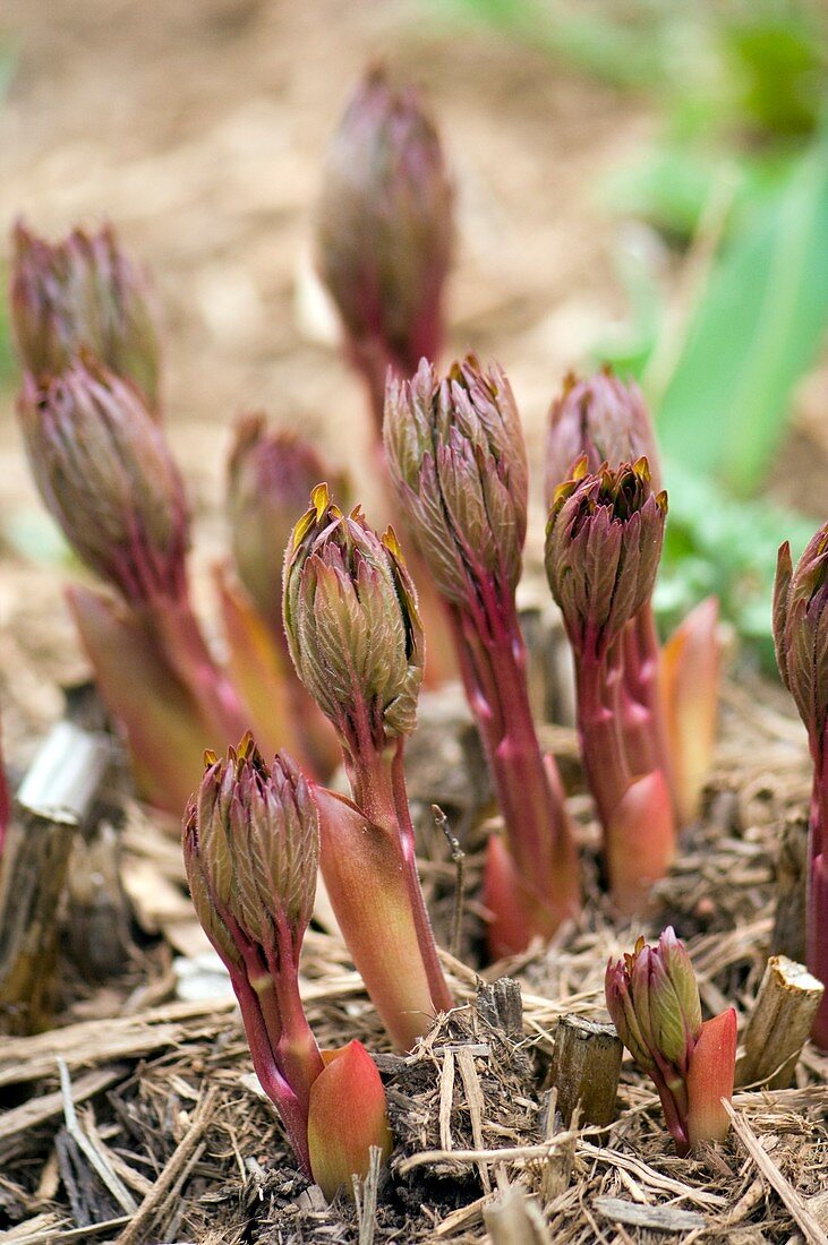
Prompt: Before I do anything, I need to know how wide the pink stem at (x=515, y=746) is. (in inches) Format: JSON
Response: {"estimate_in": 0.4}

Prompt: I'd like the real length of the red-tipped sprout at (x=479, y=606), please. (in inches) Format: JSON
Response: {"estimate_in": 4.8}

